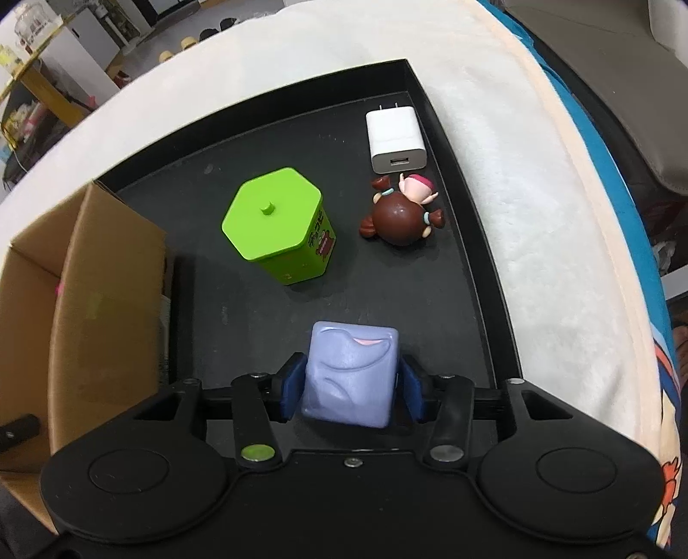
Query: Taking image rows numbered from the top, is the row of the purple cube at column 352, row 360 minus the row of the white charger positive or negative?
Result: positive
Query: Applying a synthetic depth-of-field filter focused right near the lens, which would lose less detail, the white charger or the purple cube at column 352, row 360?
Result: the purple cube
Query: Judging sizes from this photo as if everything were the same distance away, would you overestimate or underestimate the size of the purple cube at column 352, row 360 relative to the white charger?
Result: overestimate
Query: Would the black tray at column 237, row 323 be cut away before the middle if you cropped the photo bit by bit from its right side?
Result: no
